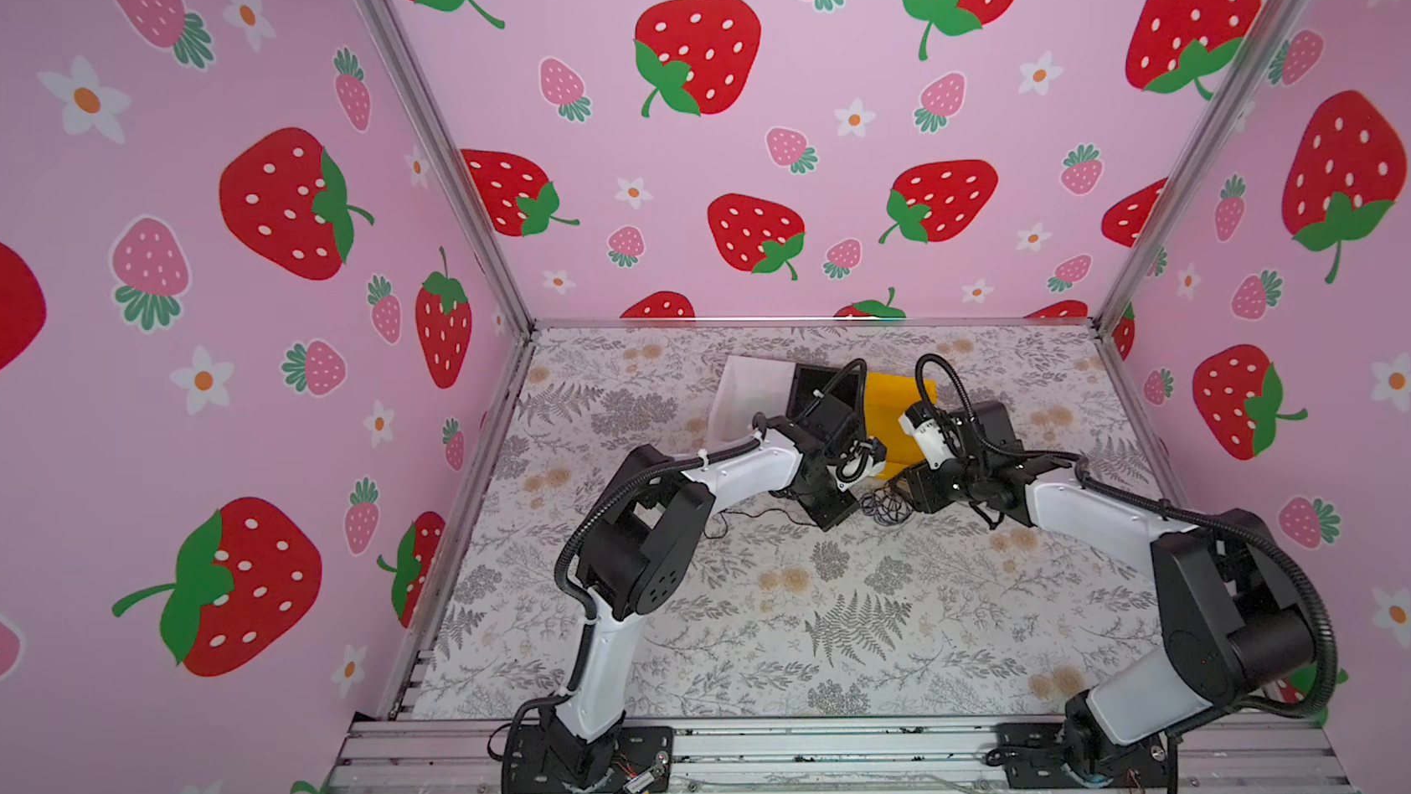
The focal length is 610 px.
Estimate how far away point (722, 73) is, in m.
0.90
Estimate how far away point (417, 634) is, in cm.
89.9
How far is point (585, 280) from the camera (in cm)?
119.6
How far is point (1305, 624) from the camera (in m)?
0.47
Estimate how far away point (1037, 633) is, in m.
0.85
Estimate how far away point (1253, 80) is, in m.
0.87
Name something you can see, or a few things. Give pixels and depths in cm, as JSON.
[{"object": "black cable in bin", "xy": [818, 420], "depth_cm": 80.2}, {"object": "aluminium rail frame", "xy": [385, 781], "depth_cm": 73.9}]
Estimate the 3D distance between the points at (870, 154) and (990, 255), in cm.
31.7
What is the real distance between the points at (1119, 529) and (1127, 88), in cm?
71.5
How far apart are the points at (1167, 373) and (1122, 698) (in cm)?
67.5
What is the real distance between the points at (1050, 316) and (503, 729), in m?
1.18
